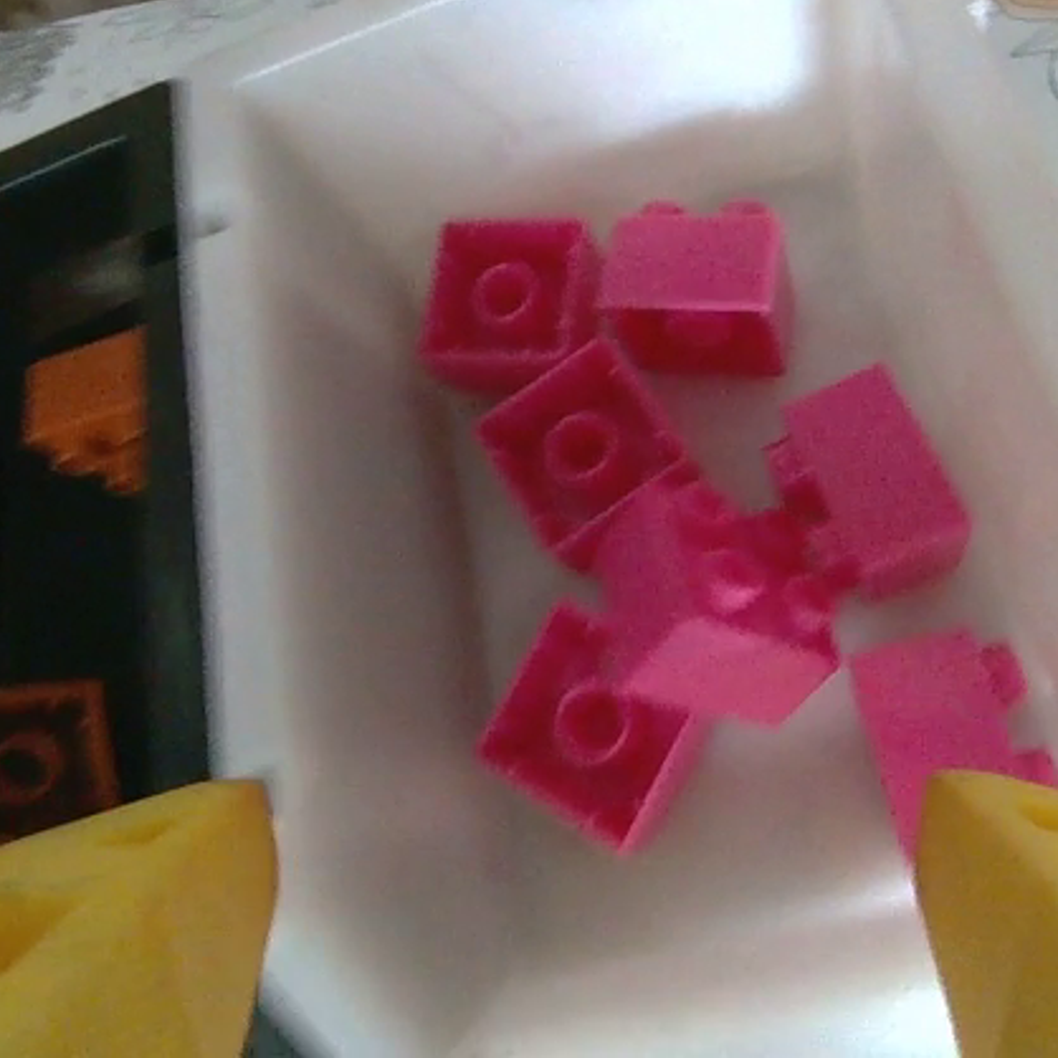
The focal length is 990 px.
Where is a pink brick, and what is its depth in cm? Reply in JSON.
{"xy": [697, 299], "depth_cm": 17.8}
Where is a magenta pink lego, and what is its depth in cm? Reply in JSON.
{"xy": [603, 755], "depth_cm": 16.5}
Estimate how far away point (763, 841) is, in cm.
17.6
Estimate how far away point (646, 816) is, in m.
0.168
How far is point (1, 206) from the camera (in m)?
0.178
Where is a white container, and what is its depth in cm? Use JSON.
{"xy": [737, 26], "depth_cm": 17.5}
